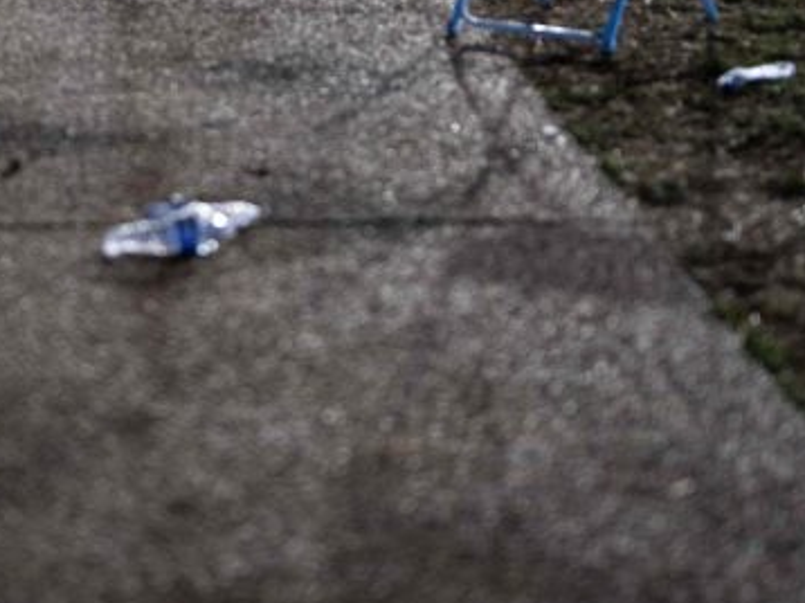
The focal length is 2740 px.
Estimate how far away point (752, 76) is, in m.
6.500
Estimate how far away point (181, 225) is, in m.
5.242
